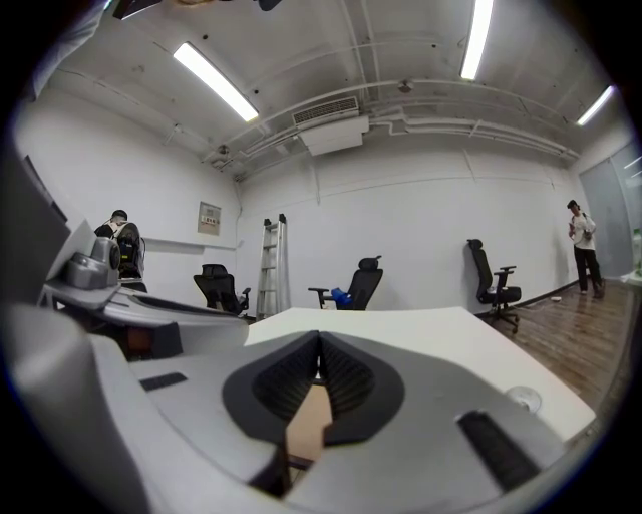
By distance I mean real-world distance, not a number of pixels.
The Euclidean distance from the spot at pixel (x=364, y=227) to the spot at pixel (x=282, y=116) measures 2.4 m.
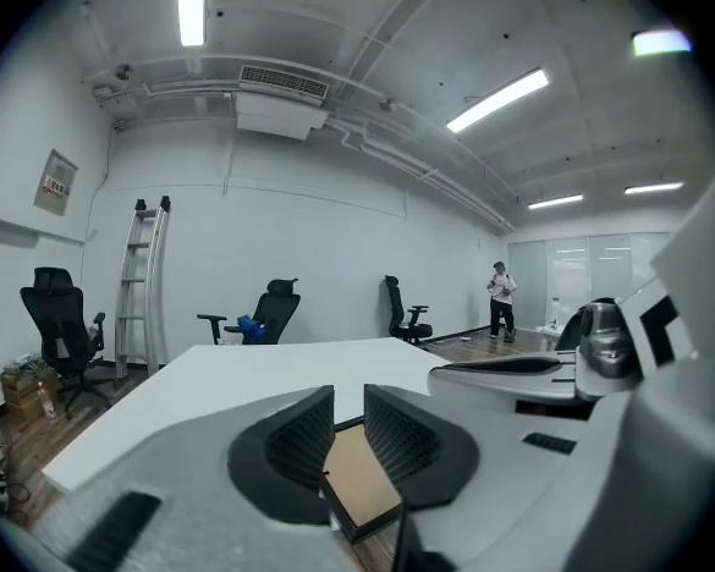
The Euclidean distance from the spot at pixel (x=454, y=164) to the spot at pixel (x=314, y=169) measures 2.8 m.
